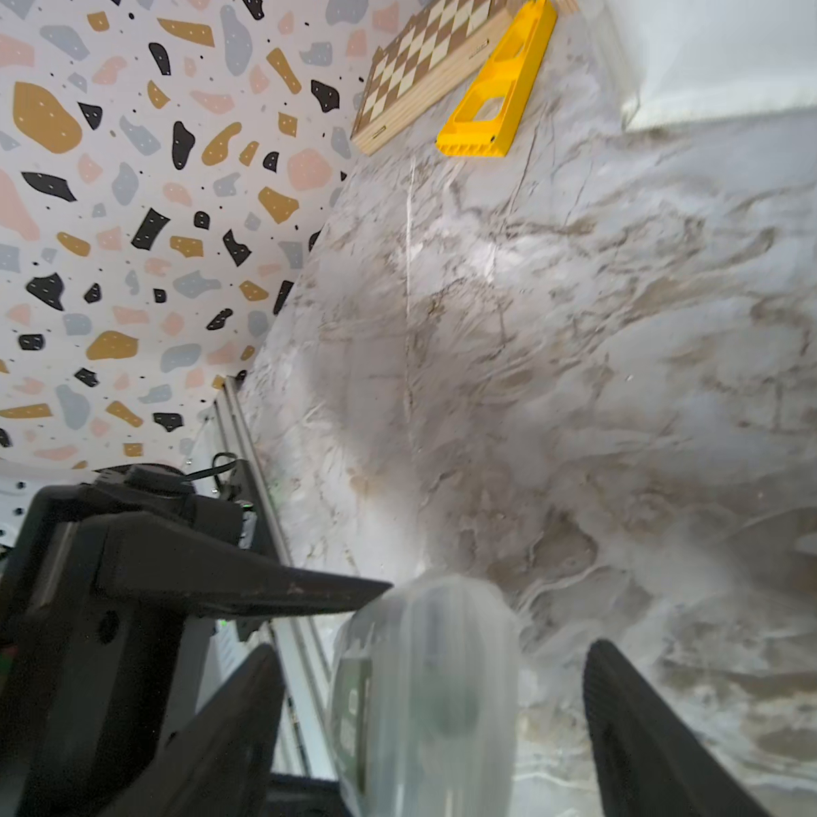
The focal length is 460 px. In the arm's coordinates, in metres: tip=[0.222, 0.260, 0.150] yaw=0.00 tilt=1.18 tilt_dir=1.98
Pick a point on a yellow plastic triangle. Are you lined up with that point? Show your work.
Yellow plastic triangle: at (504, 80)
Spot straight below the gripper: (676, 687)
Gap right in the image ≈ -0.021 m
Gap up in the image ≈ 0.412 m
Image right, in the arm's axes = (cos(yaw), sin(yaw)) = (cos(0.00), sin(0.00)) = (1.000, 0.000)
Image up, in the arm's axes = (-sin(yaw), cos(yaw)) = (0.000, 1.000)
Move = gap right × image right + gap up × image up = -0.021 × (1.000, 0.000) + 0.412 × (0.000, 1.000) = (-0.021, 0.412) m
Target = tip + move = (0.222, 0.260) + (-0.021, 0.412) = (0.201, 0.672) m
Distance to move = √((-0.021)² + 0.412²) = 0.413 m
Lined up (within 0.02 m)? 0.413 ≥ 0.02, so no
